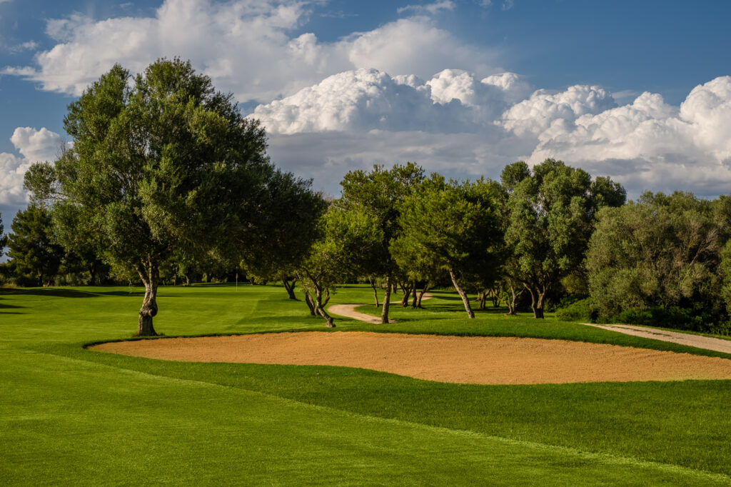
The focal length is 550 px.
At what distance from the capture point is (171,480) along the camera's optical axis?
6.83 m

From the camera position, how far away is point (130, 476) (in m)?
6.94

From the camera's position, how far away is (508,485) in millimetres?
7141

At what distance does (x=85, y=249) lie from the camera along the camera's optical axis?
28.9 meters

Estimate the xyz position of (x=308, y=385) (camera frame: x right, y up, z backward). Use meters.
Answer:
(-1.63, -4.05, -15.52)

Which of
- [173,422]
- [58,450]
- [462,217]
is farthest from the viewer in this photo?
[462,217]

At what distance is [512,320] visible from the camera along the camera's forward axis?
3048 cm

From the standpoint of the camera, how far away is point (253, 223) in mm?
29125

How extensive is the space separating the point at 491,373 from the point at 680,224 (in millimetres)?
37332

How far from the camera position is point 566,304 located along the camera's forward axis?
56750mm

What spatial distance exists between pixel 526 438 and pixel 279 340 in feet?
63.0

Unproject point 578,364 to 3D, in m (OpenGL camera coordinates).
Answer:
(7.94, -4.51, -20.34)

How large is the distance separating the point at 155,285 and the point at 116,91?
1051cm

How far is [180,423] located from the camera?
33.5ft

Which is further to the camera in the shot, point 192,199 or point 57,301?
point 57,301

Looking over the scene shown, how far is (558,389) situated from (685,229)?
131ft

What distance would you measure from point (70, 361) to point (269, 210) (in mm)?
13111

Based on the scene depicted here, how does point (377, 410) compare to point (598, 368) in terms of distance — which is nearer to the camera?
point (377, 410)

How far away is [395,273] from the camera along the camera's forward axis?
42219mm

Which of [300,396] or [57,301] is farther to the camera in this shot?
[57,301]

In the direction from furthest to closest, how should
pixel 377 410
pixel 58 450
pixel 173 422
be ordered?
1. pixel 377 410
2. pixel 173 422
3. pixel 58 450

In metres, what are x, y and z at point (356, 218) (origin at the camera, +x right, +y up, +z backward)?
(-0.63, 1.75, -38.72)

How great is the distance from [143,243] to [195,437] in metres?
19.9
